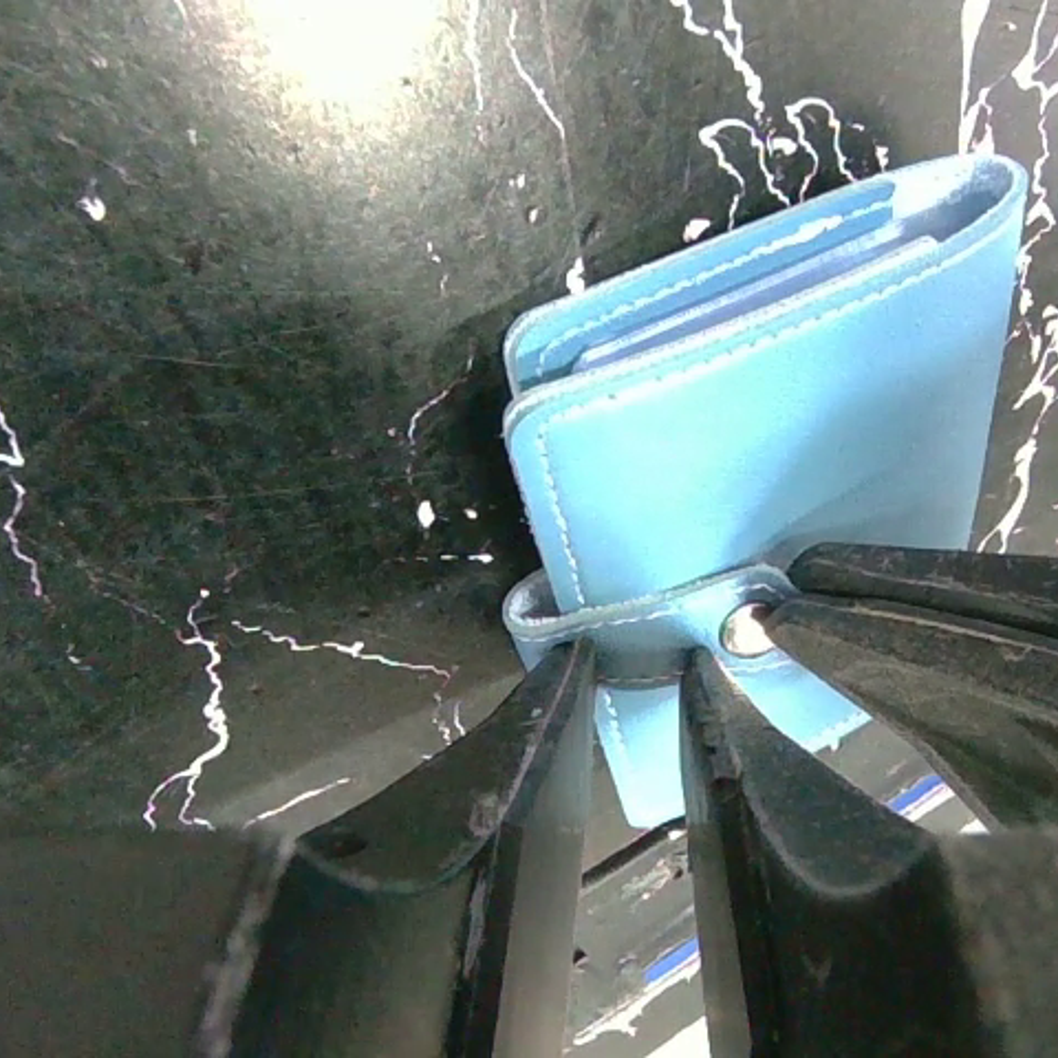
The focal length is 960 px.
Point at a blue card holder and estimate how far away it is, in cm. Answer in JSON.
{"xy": [746, 419], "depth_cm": 11.6}
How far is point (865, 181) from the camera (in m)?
0.12
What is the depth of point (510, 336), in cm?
11.3
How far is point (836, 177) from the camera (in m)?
0.13
